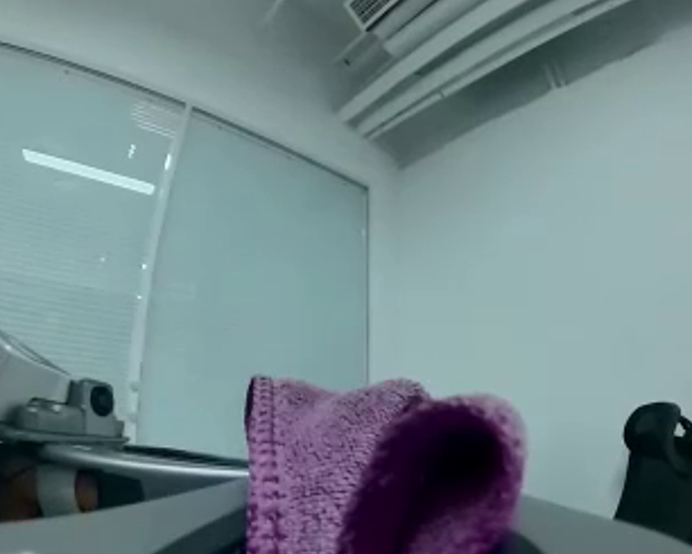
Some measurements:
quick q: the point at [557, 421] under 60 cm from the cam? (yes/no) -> No.
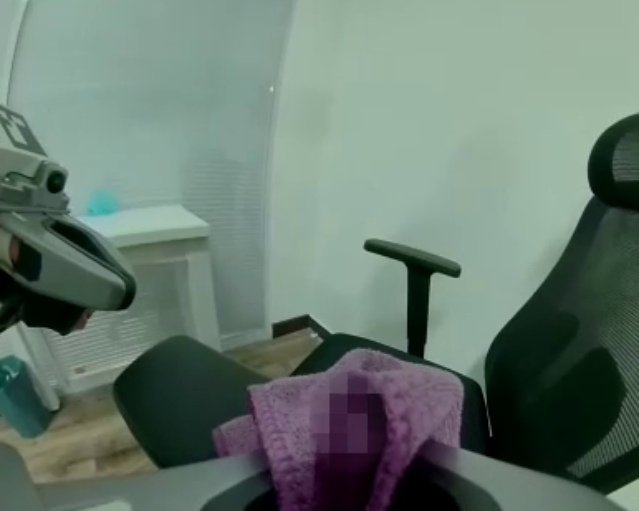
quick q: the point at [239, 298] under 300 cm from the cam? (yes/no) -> Yes.
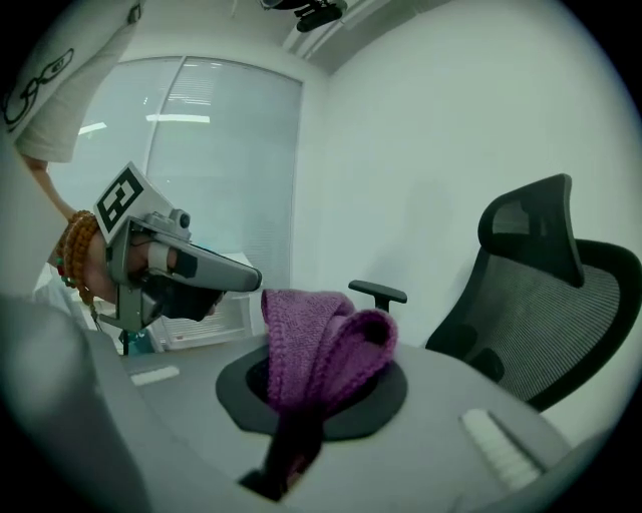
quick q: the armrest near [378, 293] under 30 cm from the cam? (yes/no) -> No.
